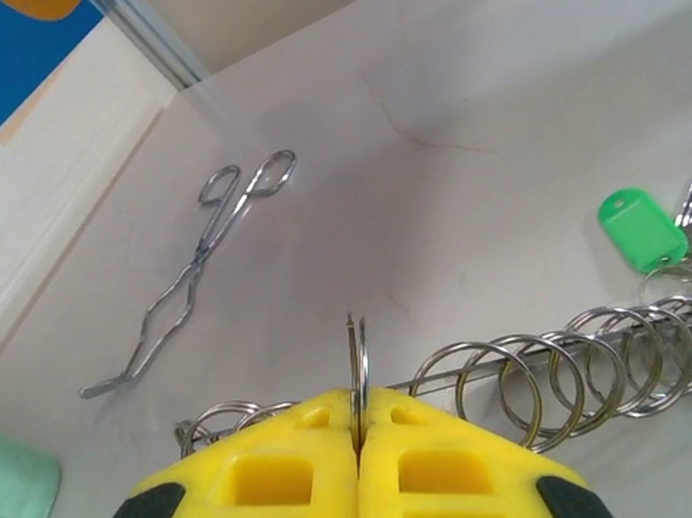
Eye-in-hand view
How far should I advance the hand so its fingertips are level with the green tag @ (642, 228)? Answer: 12.9 centimeters
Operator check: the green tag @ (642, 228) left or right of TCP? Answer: right
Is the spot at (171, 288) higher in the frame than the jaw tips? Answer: yes
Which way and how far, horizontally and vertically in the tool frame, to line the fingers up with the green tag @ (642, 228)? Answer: 11.2 centimeters to the right, 3.1 centimeters down
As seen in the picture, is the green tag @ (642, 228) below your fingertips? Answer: no
